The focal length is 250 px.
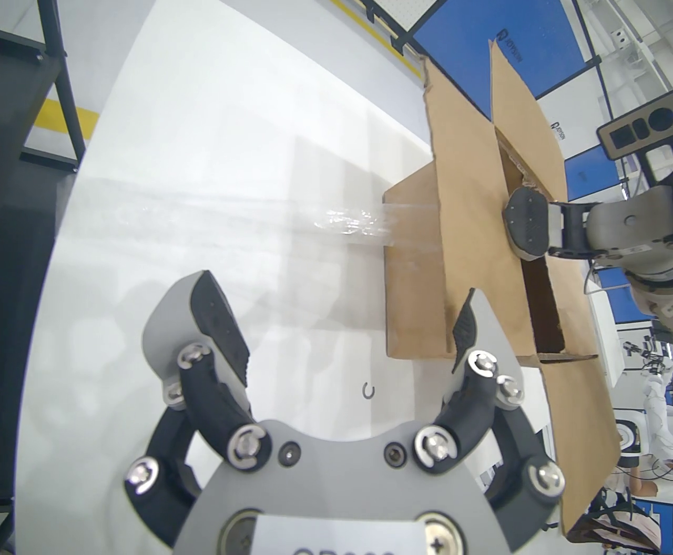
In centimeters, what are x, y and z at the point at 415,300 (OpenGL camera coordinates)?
(8.4, -2.6, -29.3)

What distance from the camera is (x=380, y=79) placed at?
67.35 inches

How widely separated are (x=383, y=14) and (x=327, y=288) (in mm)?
2565

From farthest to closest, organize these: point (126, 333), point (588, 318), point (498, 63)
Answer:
point (588, 318), point (498, 63), point (126, 333)

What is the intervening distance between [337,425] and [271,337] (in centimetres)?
11.5

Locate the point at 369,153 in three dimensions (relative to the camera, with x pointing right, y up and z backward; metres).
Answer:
(0.040, 0.189, -0.379)

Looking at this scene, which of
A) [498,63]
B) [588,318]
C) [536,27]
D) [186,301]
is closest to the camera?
[186,301]

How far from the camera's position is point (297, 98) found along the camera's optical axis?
0.32 m

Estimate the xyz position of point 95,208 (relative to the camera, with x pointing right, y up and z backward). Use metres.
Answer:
(-0.181, 0.050, -0.173)

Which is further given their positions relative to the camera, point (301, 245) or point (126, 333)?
point (301, 245)

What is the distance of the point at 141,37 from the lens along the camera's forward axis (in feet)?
0.70

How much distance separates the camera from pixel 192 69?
23.8cm

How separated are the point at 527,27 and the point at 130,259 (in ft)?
10.15

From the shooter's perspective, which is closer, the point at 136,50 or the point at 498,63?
the point at 136,50

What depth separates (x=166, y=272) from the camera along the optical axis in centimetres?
19.3

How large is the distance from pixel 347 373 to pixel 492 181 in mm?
231

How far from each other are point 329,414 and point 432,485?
22.1 cm

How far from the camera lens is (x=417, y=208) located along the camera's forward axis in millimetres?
317

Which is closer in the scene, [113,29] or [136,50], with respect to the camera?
[136,50]

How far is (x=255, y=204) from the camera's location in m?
0.25

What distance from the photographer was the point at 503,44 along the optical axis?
1.97 meters

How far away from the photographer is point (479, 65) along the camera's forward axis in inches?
85.43

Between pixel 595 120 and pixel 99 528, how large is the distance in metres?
4.44
